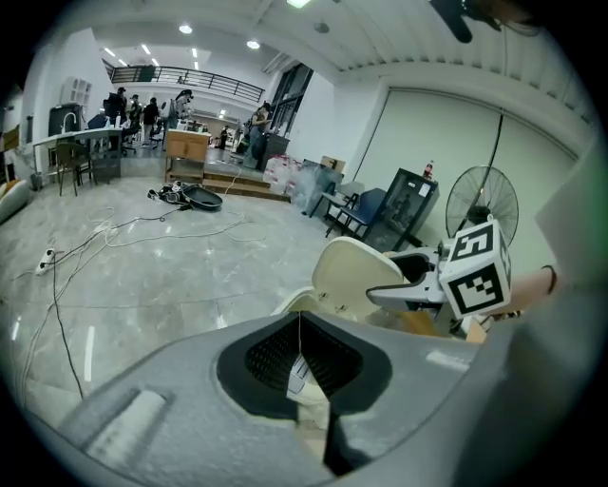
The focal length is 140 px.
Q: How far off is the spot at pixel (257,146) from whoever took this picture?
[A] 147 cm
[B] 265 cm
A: [B]
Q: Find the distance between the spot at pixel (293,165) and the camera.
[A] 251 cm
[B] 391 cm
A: [A]
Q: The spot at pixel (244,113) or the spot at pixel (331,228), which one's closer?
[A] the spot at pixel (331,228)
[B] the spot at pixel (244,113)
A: [A]
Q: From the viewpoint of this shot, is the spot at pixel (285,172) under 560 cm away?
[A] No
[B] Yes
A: [B]
